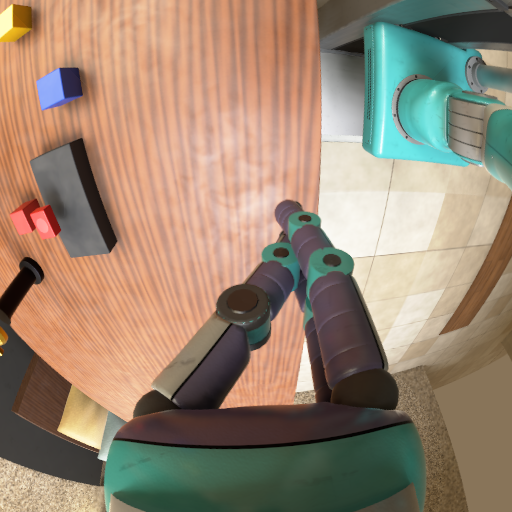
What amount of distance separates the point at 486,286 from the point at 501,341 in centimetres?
325.1

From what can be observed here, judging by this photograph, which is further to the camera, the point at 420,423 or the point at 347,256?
the point at 420,423

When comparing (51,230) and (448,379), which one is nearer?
(51,230)

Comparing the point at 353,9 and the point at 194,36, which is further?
the point at 353,9

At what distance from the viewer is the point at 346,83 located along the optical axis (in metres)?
0.67

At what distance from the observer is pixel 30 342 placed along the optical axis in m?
0.60

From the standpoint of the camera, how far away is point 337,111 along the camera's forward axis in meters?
0.74

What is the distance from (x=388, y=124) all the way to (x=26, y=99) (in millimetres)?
620

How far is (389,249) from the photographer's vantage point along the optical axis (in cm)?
143.7

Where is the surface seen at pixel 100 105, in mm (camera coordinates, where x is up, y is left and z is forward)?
(197, 204, 237)

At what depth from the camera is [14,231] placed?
334 millimetres

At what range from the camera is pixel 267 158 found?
0.30 meters

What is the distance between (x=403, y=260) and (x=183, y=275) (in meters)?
1.58

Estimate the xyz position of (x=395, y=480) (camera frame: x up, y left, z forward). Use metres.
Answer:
(-0.037, -0.023, 0.024)

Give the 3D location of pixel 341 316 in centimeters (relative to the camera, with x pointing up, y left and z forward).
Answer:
(-1.5, -2.1, 5.8)

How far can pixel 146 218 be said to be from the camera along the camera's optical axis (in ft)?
1.14

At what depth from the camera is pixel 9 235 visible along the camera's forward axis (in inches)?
13.29

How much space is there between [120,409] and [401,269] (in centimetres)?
196.7

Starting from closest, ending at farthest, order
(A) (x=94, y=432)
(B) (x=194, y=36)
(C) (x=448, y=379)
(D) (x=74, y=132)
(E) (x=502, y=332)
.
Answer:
(B) (x=194, y=36) < (D) (x=74, y=132) < (A) (x=94, y=432) < (E) (x=502, y=332) < (C) (x=448, y=379)

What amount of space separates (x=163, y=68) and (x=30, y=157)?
264mm

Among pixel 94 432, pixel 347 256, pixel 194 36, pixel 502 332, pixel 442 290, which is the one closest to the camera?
pixel 347 256

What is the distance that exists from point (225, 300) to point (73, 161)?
12.54 inches

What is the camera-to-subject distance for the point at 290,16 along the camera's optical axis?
7.41 inches
